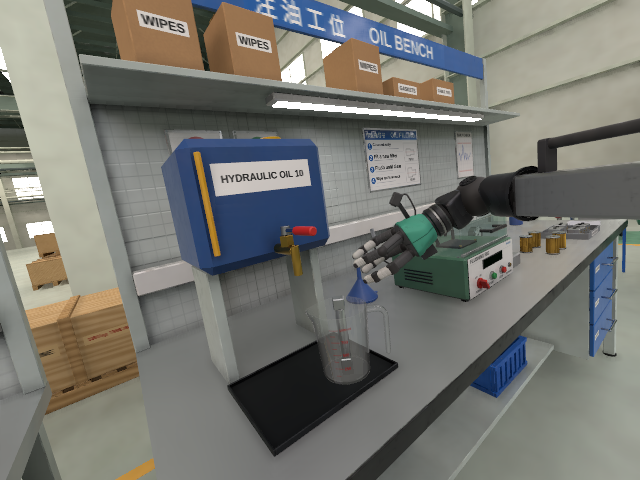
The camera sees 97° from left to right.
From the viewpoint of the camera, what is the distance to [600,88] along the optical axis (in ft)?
22.91

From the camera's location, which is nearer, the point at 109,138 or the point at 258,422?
the point at 258,422

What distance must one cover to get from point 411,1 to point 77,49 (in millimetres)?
26819

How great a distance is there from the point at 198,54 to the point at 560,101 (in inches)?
401.94

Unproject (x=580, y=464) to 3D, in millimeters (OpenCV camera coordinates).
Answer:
(1073, 925, 1162)

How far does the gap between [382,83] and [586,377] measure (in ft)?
6.47

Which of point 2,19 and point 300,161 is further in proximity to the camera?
point 2,19

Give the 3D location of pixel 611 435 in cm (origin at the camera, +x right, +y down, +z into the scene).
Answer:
(130.5, 87.6, 126.3)

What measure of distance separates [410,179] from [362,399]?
1.32 metres

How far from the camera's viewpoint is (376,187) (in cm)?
144.2

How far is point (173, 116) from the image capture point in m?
0.90

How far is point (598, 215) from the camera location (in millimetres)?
327

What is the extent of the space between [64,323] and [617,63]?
10.93m

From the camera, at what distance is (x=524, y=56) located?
8029 mm

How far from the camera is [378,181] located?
1.45 m

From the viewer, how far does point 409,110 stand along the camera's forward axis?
1261 mm

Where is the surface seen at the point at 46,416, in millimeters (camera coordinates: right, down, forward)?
(-1902, 1228, 1962)

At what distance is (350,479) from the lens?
1.269 feet

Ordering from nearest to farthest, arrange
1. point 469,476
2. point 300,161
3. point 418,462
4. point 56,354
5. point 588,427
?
point 300,161, point 418,462, point 469,476, point 588,427, point 56,354

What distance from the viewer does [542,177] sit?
14.94 inches

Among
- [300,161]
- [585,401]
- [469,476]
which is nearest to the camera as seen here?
[300,161]

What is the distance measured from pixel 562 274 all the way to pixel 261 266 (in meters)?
1.07

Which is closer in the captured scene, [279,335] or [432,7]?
[279,335]
